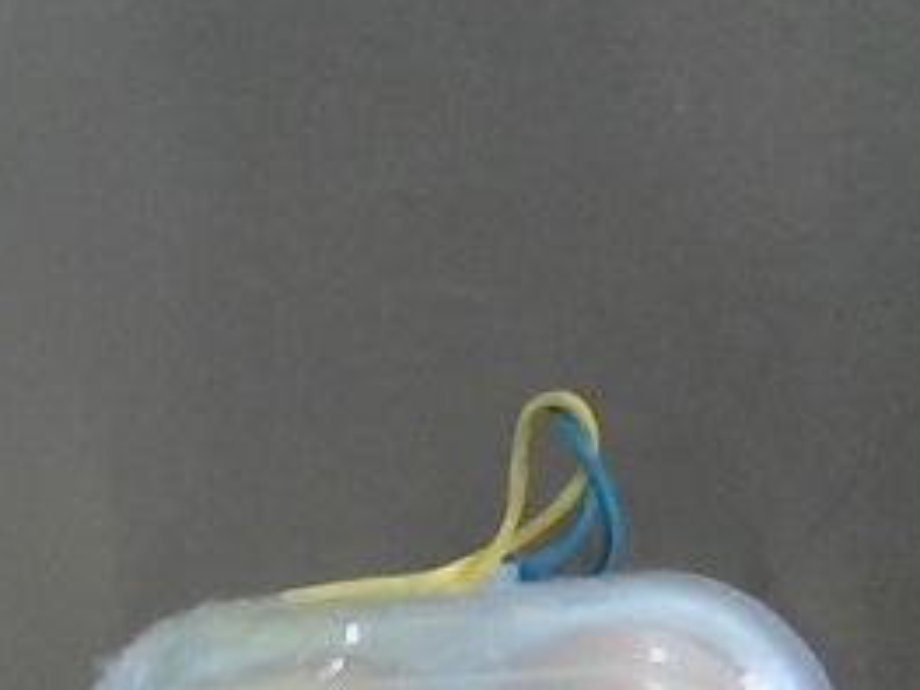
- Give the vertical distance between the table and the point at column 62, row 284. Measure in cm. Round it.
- 0 cm
